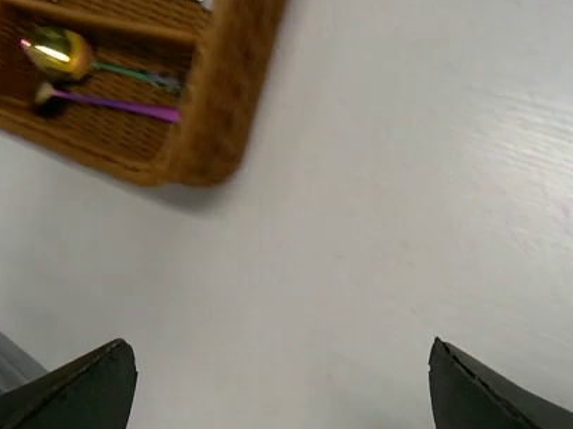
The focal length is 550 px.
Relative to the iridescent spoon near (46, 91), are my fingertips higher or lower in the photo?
Lower.
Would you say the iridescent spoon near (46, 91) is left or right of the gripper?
Left.
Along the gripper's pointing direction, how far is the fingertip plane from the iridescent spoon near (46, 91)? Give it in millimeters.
Around 363 mm.
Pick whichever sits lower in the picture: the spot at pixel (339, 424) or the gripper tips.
The spot at pixel (339, 424).
